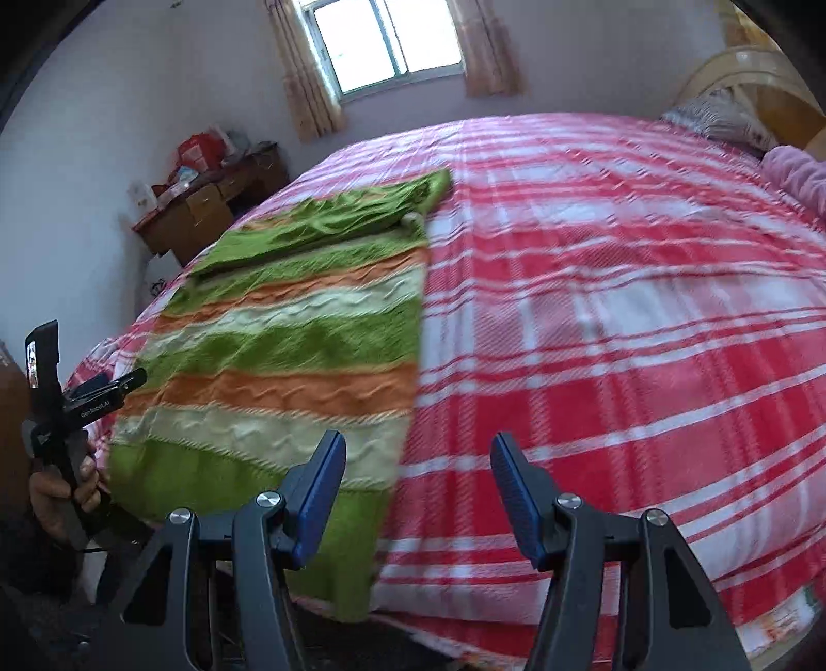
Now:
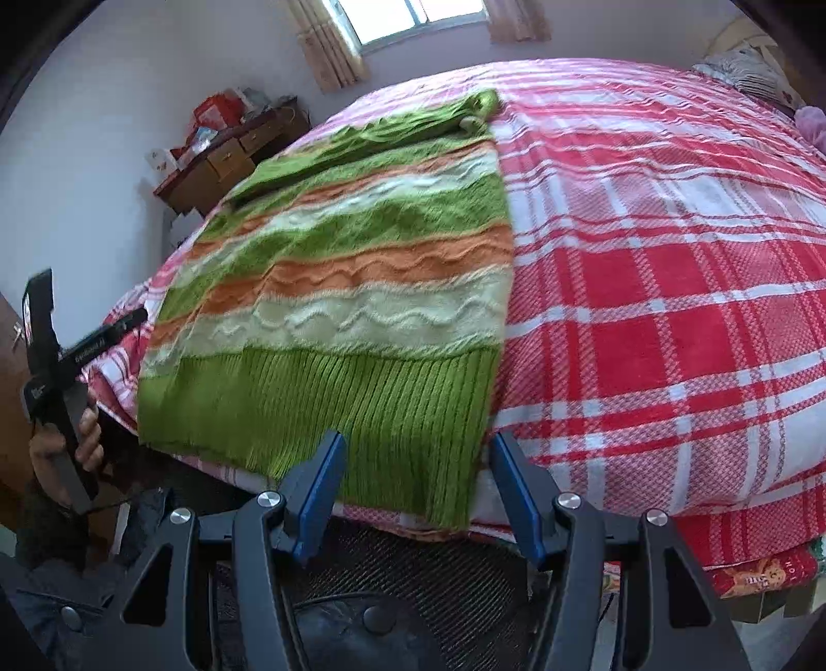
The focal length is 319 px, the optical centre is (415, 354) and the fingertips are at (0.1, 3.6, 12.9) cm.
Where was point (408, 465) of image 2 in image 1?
[320, 570]
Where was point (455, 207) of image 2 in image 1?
[374, 334]
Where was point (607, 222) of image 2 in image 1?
[513, 357]
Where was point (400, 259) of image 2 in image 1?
[322, 388]
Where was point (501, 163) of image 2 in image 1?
[427, 279]
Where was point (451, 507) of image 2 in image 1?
[351, 605]
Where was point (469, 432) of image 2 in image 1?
[361, 555]
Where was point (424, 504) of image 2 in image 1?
[333, 599]
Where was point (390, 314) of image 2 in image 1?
[309, 444]
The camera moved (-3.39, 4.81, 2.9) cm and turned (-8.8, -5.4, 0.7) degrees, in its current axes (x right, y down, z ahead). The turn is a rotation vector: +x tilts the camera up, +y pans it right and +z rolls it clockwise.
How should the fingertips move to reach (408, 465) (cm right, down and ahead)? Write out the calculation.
Match in image 1: (320, 570)
Lens distortion: too large to triangulate
Depth by eye ~ 13.4 cm
Right of the camera ~ -0.3 cm
Down from the camera ~ 4.9 cm
From the fingertips = (right, down, depth) - fingertips = (-0.3, 4.9, 13.4) - (0.1, 3.6, 12.9) = (-0.4, 1.3, 0.5) cm
Between the fingers? maybe
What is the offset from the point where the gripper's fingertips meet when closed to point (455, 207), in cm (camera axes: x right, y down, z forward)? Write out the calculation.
Match in image 1: (374, 334)
Lens distortion: too large to triangulate
Depth by eye ~ 18.9 cm
Right of the camera ~ 2.6 cm
Down from the camera ~ -9.6 cm
From the fingertips = (right, down, depth) - fingertips = (2.6, -9.6, 18.9) - (0.1, 3.6, 12.9) = (2.5, -13.2, 6.0) cm
Between the fingers? no
